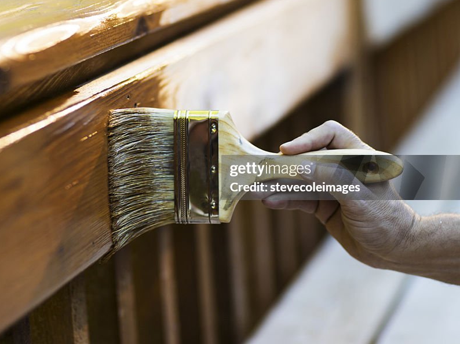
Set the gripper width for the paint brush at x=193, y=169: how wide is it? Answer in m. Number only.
0.075
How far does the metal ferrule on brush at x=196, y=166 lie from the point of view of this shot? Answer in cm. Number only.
73.6
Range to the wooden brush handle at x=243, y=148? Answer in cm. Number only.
73.7
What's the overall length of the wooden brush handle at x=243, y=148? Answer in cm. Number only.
12.2
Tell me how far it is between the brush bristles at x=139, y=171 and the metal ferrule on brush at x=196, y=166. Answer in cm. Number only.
4.0
